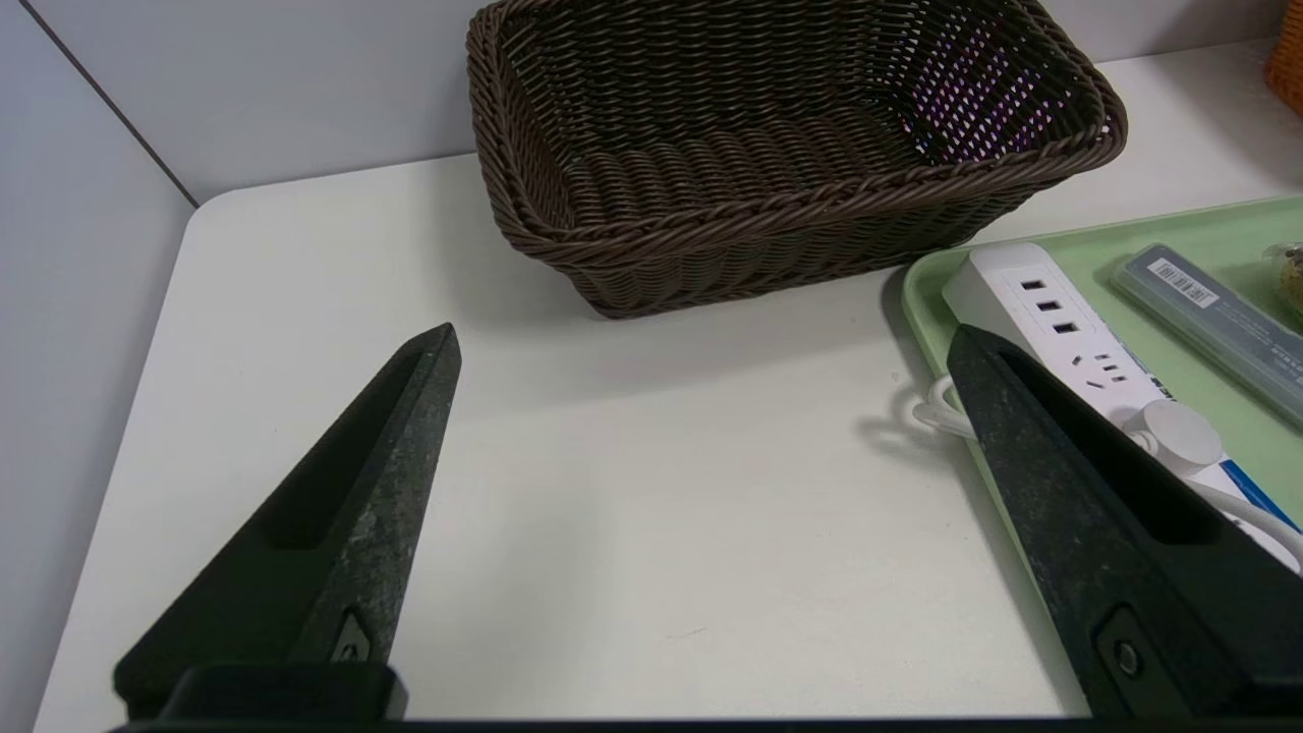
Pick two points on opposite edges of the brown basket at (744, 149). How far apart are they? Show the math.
Physical span: about 28.5 cm
Opposite edges: (480, 158), (1111, 158)
Span in the image = 1111 - 480 = 631 px
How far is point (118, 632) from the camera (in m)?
0.294
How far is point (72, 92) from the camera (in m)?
0.360
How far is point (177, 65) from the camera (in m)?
0.378
